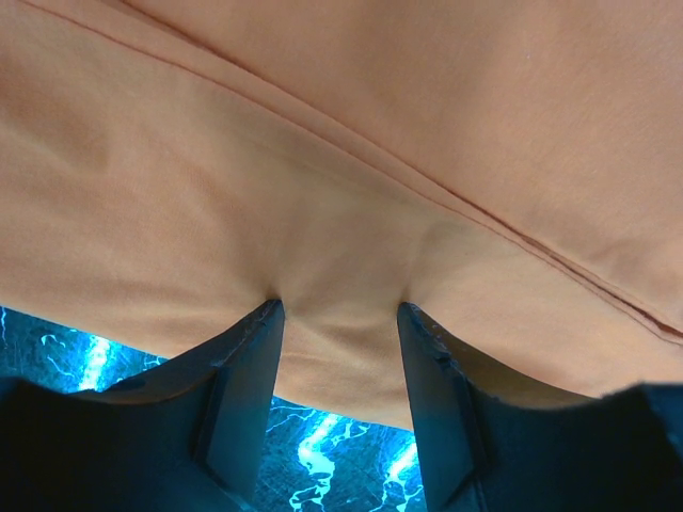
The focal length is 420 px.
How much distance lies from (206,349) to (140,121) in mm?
65

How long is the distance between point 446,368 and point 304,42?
0.088m

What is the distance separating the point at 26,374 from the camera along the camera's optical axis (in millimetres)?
162

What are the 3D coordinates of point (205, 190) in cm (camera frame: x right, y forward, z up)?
(-4.1, 12.5, 2.1)

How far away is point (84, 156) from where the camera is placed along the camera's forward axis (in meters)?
0.117

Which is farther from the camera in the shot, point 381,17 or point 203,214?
point 203,214

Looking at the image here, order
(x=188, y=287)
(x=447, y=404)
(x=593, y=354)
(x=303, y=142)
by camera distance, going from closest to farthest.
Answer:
(x=447, y=404) → (x=303, y=142) → (x=188, y=287) → (x=593, y=354)

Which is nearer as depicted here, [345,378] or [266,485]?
[345,378]

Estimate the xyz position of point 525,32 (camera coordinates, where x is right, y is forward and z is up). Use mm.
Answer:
(48, 109, 60)

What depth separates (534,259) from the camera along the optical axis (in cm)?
14.2

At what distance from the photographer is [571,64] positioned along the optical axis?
0.114 meters

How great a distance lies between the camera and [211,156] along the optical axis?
0.119m

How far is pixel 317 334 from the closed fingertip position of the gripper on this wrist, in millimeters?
12

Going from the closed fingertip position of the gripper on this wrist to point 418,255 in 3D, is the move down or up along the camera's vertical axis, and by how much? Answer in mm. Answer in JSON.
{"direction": "up", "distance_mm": 21}

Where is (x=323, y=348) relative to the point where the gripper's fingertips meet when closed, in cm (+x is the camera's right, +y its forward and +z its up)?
(-0.5, 0.9, -1.4)

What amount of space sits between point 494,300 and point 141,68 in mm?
133

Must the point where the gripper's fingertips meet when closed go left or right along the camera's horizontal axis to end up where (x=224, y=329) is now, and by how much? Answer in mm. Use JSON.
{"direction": "left", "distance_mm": 41}

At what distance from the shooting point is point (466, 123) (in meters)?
0.121

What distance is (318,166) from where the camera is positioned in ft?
0.396

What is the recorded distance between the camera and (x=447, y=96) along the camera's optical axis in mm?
116

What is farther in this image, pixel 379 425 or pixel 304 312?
pixel 379 425

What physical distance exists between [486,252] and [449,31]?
68 mm

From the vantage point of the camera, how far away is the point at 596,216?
14.0cm

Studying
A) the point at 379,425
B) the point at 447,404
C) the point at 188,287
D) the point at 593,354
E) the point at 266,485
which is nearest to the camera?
the point at 447,404

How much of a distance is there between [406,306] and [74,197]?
110mm

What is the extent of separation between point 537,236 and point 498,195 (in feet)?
0.073

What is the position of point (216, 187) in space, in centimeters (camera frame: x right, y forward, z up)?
(-3.8, 12.5, 2.2)
